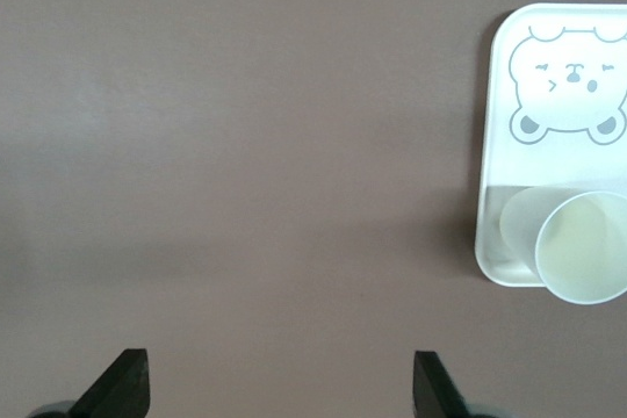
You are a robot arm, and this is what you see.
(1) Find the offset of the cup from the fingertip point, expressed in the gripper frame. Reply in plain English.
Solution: To touch the cup, the robot must shift its gripper 0.234 meters right, 0.016 meters up and 0.204 meters forward.
